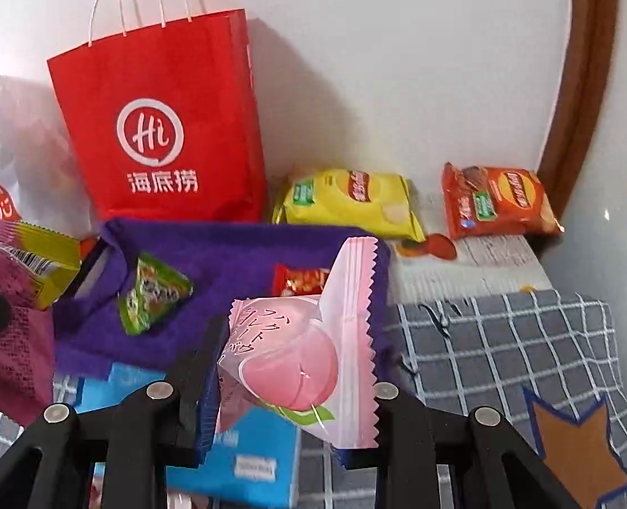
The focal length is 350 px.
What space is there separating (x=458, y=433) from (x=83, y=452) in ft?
0.292

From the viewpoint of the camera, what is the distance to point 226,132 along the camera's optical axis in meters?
0.338

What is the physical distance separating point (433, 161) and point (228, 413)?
0.481m

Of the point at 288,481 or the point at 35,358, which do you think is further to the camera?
the point at 288,481

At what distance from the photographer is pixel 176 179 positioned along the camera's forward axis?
1.239 ft

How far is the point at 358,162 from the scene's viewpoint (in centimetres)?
49.1

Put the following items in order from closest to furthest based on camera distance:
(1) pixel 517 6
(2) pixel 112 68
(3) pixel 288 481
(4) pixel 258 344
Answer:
(4) pixel 258 344, (3) pixel 288 481, (2) pixel 112 68, (1) pixel 517 6

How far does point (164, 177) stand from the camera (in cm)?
37.6

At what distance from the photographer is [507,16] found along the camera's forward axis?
1.068 ft

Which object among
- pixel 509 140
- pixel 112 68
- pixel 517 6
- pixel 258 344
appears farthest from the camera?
pixel 509 140

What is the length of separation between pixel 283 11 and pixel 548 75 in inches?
15.50

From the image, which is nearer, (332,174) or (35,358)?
(35,358)

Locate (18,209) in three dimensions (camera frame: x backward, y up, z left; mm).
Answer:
(-339, 57, 395)

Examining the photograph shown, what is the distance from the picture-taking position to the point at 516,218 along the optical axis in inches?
16.94

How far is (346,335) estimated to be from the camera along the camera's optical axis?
8.1 centimetres

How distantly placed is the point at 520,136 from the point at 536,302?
269 mm

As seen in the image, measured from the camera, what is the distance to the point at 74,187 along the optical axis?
39.2 centimetres

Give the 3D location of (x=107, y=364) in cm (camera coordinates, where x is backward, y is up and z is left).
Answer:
(-25.8, -10.1, 18.0)

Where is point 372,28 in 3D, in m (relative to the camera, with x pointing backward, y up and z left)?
(-0.356, 0.275, -0.081)

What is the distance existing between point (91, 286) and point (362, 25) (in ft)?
1.519

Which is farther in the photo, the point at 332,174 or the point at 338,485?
the point at 332,174

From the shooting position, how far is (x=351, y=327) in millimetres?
82

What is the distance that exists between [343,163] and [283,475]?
41.3 cm
